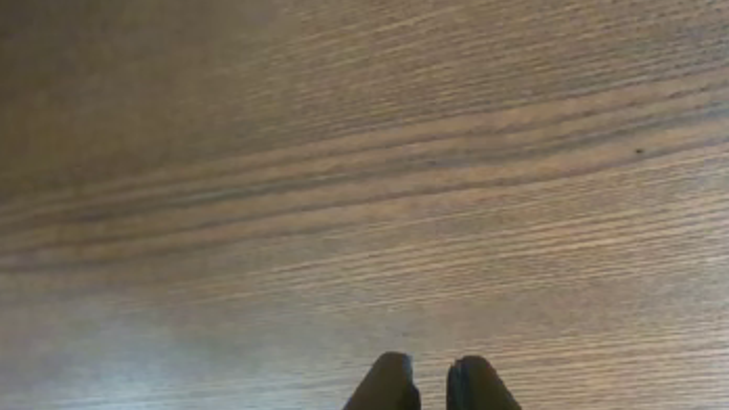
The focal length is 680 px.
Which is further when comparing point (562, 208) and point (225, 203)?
point (225, 203)

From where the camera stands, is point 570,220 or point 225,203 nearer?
point 570,220

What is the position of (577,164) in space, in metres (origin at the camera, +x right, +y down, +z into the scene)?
(0.077, -0.015, 0.240)

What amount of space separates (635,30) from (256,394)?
0.224m

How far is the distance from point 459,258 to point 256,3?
0.129 m

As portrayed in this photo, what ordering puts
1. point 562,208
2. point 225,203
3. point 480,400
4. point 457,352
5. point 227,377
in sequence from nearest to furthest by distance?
1. point 480,400
2. point 562,208
3. point 457,352
4. point 225,203
5. point 227,377

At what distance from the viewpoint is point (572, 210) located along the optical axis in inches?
9.64

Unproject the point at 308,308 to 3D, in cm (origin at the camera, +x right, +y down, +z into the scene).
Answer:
(-2.3, 4.3, 29.7)

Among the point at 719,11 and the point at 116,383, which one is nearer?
the point at 719,11

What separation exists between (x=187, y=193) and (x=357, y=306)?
0.089 meters

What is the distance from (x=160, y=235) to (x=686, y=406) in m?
0.229

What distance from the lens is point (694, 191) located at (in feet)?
0.746

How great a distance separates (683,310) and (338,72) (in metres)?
0.157

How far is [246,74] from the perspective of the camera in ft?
0.915

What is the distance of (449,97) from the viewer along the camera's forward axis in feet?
0.822

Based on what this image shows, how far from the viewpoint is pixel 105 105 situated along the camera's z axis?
0.308 m

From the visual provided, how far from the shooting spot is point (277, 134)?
281 mm

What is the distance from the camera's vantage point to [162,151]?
304 millimetres

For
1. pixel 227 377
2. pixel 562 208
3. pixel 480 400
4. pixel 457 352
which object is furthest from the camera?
pixel 227 377

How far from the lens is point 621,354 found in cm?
25.3

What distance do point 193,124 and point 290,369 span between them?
0.114 metres

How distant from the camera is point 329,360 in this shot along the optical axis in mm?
300

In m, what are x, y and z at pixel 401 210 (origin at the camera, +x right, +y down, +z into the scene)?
(0.015, 0.002, 0.270)
